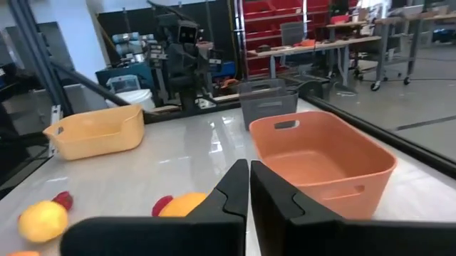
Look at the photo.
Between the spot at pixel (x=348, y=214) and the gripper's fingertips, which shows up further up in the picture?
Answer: the gripper's fingertips
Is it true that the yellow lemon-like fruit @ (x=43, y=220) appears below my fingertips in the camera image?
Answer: yes
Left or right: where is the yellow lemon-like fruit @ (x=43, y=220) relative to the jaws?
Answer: left
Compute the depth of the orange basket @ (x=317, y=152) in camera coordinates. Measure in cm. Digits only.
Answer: 42.8
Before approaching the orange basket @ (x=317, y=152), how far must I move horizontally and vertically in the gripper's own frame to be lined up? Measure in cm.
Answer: right 15.1; down 13.4
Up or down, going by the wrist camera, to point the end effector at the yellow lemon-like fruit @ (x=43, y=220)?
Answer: down
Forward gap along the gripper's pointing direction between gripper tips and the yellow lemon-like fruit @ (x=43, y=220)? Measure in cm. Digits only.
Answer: 13.8
